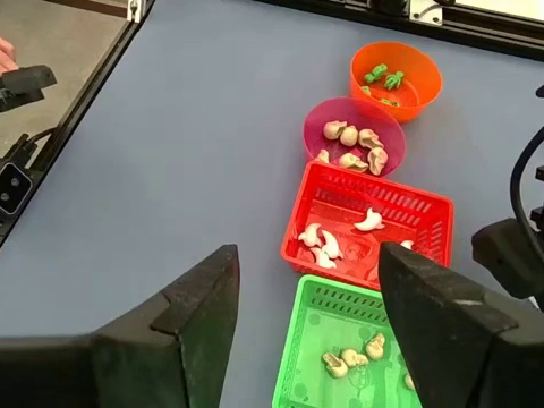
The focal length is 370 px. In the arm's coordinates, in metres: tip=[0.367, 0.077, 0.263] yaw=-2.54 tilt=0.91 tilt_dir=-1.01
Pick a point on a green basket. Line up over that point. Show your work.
Green basket: pixel (338, 319)
Going straight down, the gripper lands at: (269, 376)
Error right in the image ≈ 0.066 m
Error up in the image ≈ 0.050 m
Image right, in the arm's axes = (cos(yaw), sin(yaw)) = (cos(-2.54), sin(-2.54)) = (-0.824, -0.566)
Image up, in the arm's axes = (-sin(yaw), cos(yaw)) = (0.566, -0.824)
Move = error right × image right + error up × image up = 0.066 × (-0.824, -0.566) + 0.050 × (0.566, -0.824) = (-0.026, -0.079) m
Target = tip + move = (0.367, 0.077) + (-0.026, -0.079) = (0.341, -0.002) m
Distance to move = √((-0.026)² + (-0.079)²) = 0.083 m
Lined up before moving (within 0.02 m)? 0.083 ≥ 0.02, so no
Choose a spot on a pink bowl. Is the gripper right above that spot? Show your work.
Pink bowl: pixel (363, 115)
Going straight down, the gripper lands at: (269, 376)
Error right in the image ≈ 0.110 m
Error up in the image ≈ 0.288 m
Image right, in the arm's axes = (cos(yaw), sin(yaw)) = (cos(-2.54), sin(-2.54)) = (-0.824, -0.566)
Image up, in the arm's axes = (-sin(yaw), cos(yaw)) = (0.566, -0.824)
Move = error right × image right + error up × image up = 0.110 × (-0.824, -0.566) + 0.288 × (0.566, -0.824) = (0.072, -0.300) m
Target = tip + move = (0.367, 0.077) + (0.072, -0.300) = (0.439, -0.223) m
Distance to move = √(0.072² + (-0.300)²) = 0.309 m
Lined up (within 0.02 m)? 0.309 ≥ 0.02, so no
